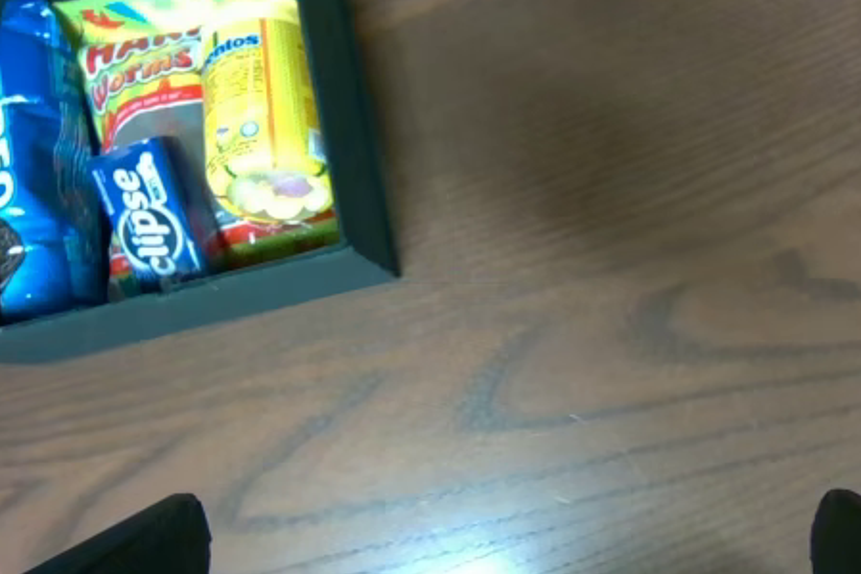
What advance is still needed to bring the fingertips level with the blue snack bar at (37, 137)? (in cm) No need to be exact. Tell me briefly.

I'd say 24 centimetres.

Across and up/down, how far is the blue snack bar at (37, 137) from where the TCP is pointing? (in cm) No need to be exact. Tell me briefly.

Needs 24 centimetres left and 2 centimetres up to point at the blue snack bar at (37, 137).

